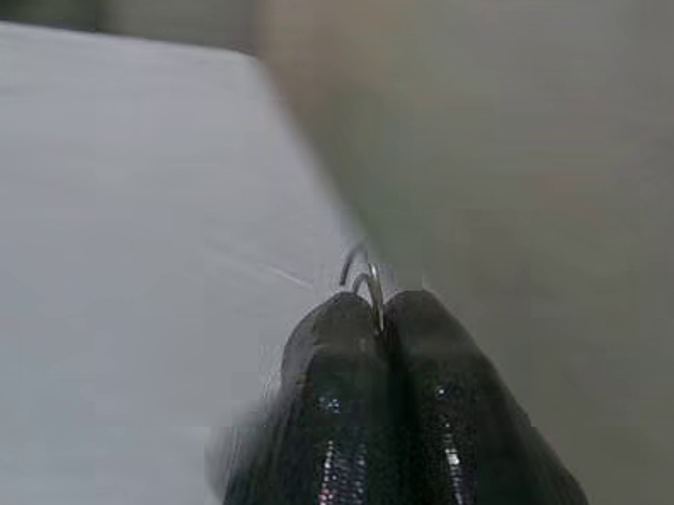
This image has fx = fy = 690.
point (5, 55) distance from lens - 81.4 centimetres
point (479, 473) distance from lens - 6.1 centimetres
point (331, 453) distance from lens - 6.1 centimetres
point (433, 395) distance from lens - 6.8 centimetres
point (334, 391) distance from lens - 6.7 centimetres
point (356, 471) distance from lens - 6.0 centimetres
